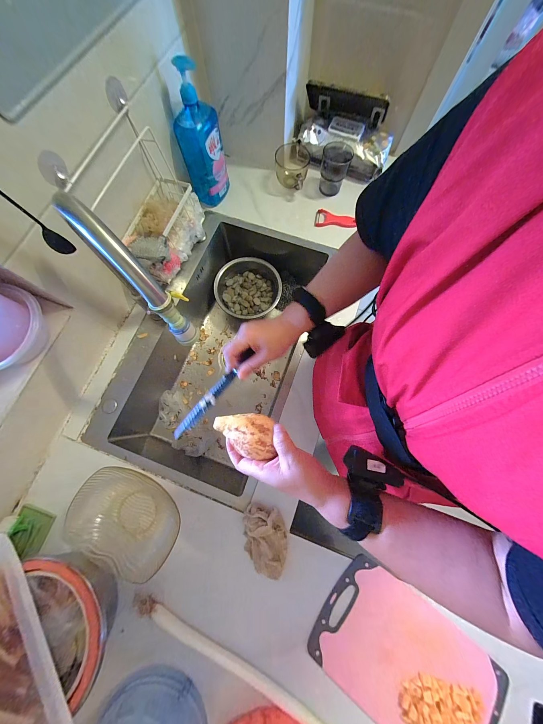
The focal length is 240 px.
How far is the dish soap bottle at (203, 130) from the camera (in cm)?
63.9
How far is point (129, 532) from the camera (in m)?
0.49
